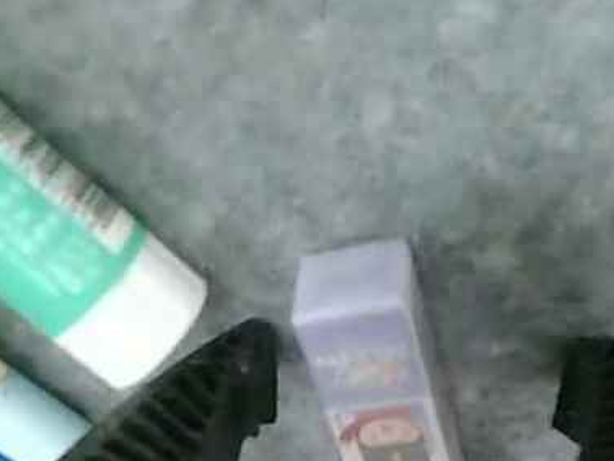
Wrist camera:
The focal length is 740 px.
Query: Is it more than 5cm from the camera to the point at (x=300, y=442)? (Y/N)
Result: Y
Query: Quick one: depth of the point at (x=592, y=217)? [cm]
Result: Estimated at 9.7cm.
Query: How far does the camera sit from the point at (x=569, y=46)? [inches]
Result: It's 3.4in away.
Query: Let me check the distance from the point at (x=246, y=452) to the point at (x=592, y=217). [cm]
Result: ~7.2cm
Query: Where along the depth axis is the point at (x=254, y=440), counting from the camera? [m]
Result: Estimated at 0.129m.
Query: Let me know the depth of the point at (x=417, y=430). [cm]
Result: Roughly 10.5cm from the viewpoint.
